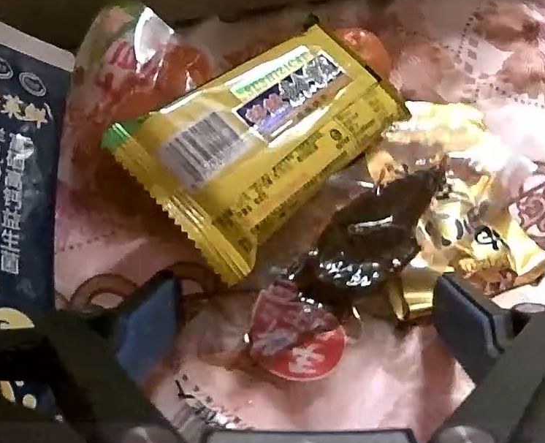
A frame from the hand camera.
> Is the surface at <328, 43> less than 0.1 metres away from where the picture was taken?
No.
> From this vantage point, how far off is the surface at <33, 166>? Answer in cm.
16.8
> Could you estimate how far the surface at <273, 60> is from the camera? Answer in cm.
18.6
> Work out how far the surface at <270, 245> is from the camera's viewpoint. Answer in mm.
164
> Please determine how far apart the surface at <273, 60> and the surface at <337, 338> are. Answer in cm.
9.9
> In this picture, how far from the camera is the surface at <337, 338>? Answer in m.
0.149
